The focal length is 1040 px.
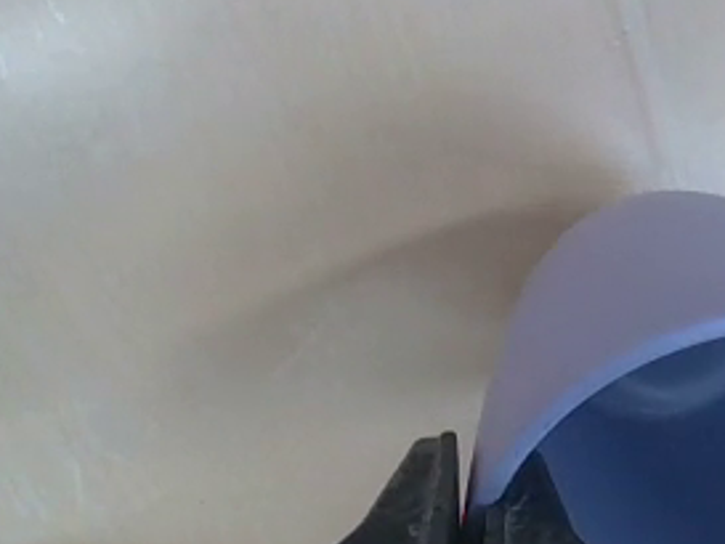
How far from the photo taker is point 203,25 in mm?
221

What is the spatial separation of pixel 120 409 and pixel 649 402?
11.6cm

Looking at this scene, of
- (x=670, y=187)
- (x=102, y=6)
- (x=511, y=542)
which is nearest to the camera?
(x=511, y=542)

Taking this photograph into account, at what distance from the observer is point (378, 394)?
24.3 cm

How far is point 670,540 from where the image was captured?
0.183 meters

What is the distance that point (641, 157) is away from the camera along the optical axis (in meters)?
0.236

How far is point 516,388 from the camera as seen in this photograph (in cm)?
13.4

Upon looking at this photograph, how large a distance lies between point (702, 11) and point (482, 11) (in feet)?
0.167

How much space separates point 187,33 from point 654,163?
10.6cm

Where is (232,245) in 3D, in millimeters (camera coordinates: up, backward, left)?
(5, -231, 27)

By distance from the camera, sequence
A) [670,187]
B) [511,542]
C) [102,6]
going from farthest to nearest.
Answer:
1. [670,187]
2. [102,6]
3. [511,542]

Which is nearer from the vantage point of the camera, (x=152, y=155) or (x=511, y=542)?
(x=511, y=542)

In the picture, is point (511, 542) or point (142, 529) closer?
point (511, 542)

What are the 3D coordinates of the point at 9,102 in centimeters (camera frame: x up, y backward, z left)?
(3.3, -22.0, 6.8)

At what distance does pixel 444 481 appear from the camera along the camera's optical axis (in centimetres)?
12.4

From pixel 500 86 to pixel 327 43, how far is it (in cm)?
3.8

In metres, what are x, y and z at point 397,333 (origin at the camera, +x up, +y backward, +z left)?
(-0.014, -0.240, -0.008)

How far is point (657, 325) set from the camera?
116 mm

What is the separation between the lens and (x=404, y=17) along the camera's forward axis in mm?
224

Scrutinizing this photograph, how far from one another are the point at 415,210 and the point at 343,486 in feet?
0.223

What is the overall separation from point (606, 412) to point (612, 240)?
0.053m

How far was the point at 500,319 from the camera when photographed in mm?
242

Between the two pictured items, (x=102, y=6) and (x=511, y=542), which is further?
(x=102, y=6)
